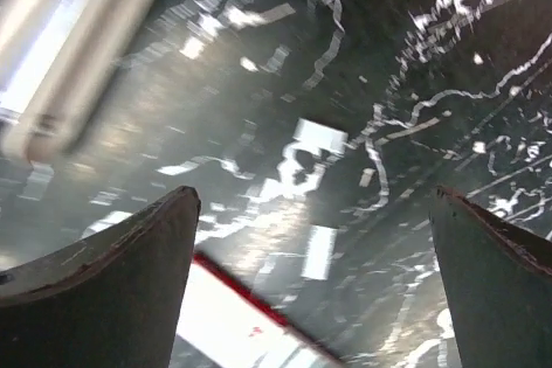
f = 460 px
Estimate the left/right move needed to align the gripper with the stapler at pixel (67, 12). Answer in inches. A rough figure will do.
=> 5 in left.
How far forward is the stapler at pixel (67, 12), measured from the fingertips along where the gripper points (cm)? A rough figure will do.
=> About 12 cm.
